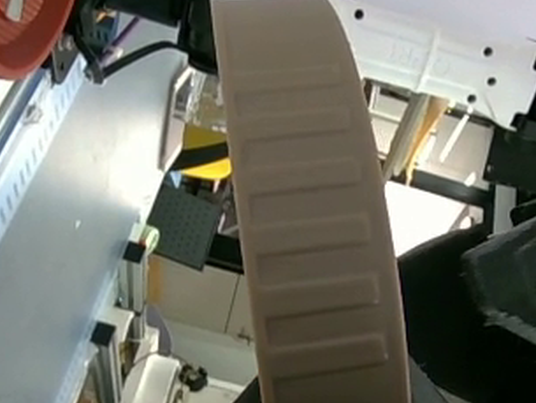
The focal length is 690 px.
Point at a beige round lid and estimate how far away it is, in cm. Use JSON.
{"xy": [315, 231], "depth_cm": 8.9}
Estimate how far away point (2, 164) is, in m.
0.435
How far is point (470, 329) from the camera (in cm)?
20.5
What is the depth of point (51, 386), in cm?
72.3
